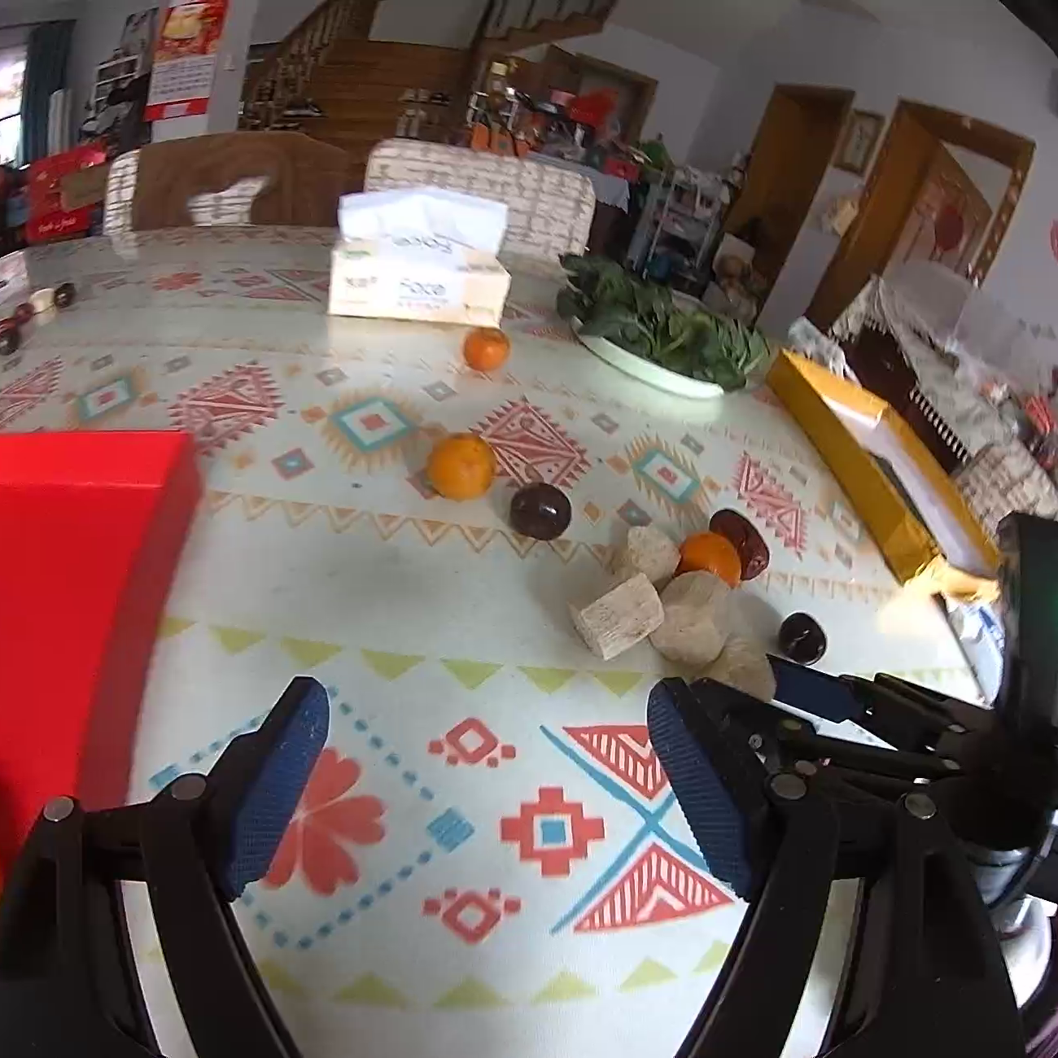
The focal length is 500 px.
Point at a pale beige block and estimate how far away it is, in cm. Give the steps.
Position in the image: (619, 618)
Opposite edges: (582, 636), (658, 599)
Span in the image = √((658 - 582)² + (636 - 599)²) = 85 px
True span ≈ 3.2 cm
Distance = focal length × true span / span in the image = 500 × 3.2 / 85 = 18.8 cm
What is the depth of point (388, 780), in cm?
15.2
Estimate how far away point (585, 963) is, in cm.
12.0
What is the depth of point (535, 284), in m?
0.501
